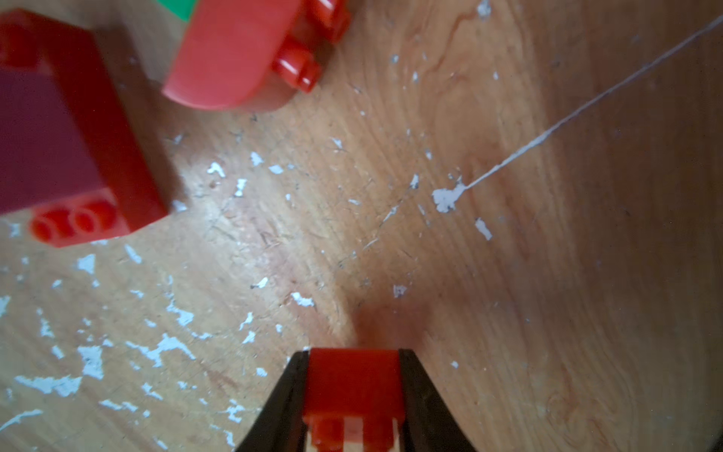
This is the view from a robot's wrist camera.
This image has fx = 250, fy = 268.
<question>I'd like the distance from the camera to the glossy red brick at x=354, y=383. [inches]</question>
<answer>about 3.1 inches</answer>
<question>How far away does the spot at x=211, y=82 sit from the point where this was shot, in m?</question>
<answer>about 0.061 metres</answer>
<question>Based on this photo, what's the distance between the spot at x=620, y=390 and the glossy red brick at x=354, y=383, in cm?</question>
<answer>about 15.5 centimetres</answer>
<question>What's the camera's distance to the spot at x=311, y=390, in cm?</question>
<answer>about 7.7 centimetres</answer>
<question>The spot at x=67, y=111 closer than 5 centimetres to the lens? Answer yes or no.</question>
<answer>no</answer>
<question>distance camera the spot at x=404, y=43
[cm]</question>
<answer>about 8.5 centimetres</answer>
